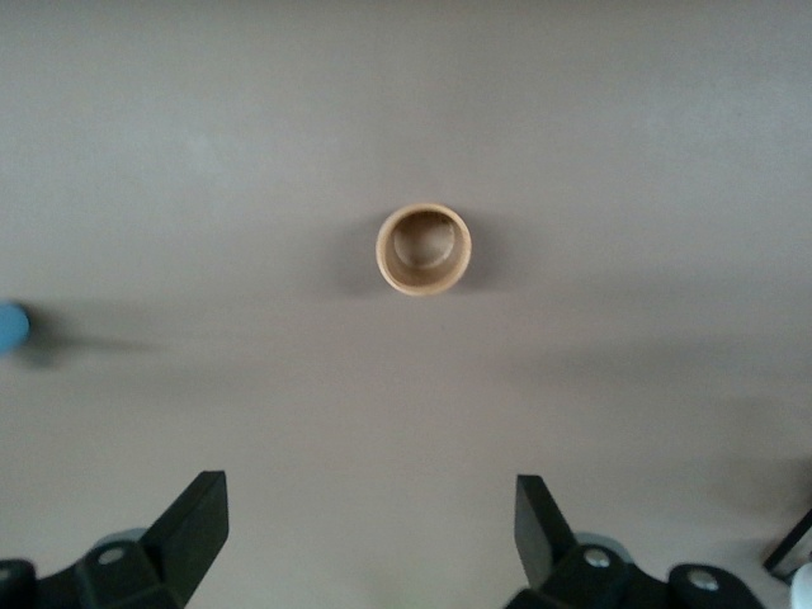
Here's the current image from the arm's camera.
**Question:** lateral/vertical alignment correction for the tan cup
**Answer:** right: 3.1cm / up: 8.8cm

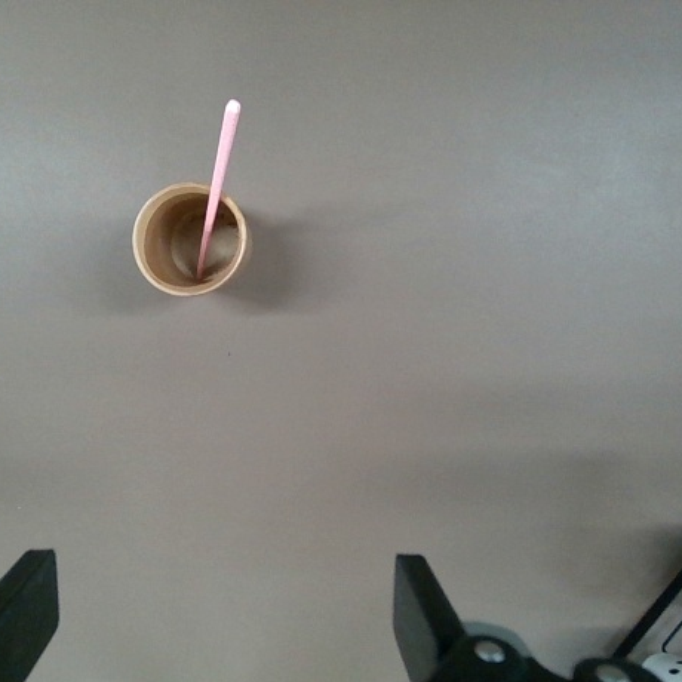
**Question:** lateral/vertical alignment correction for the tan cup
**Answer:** left: 7.5cm / up: 11.9cm

